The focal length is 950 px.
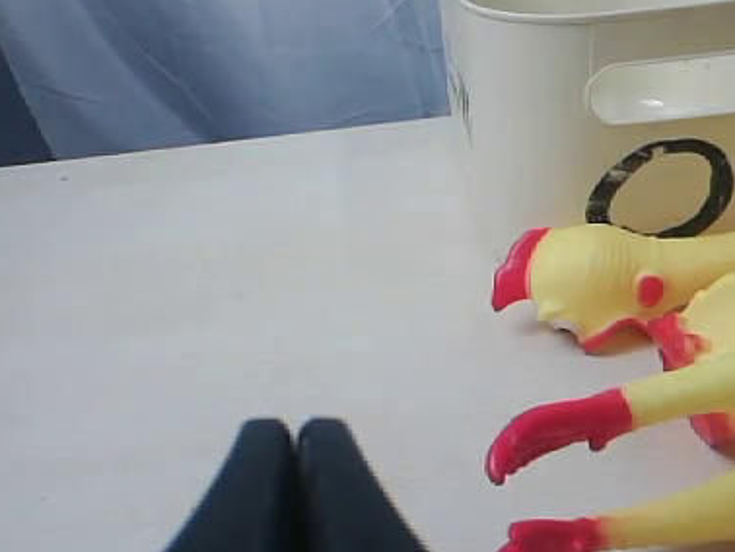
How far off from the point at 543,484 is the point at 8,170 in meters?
0.474

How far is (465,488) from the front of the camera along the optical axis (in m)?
0.378

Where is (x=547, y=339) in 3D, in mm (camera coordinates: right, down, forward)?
(83, 29, 455)

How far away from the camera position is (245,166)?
64.9cm

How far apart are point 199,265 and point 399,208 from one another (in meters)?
0.125

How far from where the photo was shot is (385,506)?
96 millimetres

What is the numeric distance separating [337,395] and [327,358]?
2.9 centimetres

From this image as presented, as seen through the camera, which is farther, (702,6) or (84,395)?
(84,395)

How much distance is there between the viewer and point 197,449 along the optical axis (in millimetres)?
408

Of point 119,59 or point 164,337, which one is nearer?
point 164,337

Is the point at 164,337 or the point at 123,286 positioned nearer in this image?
the point at 164,337

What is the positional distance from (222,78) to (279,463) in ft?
2.661

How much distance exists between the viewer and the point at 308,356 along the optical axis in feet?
1.500

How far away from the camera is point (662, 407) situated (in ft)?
0.972

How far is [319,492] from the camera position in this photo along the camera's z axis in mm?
96

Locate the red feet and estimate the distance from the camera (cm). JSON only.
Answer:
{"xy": [555, 432], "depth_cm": 29.6}

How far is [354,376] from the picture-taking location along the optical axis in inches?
17.44

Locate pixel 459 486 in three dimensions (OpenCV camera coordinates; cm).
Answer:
(3.5, 8.1, 38.0)
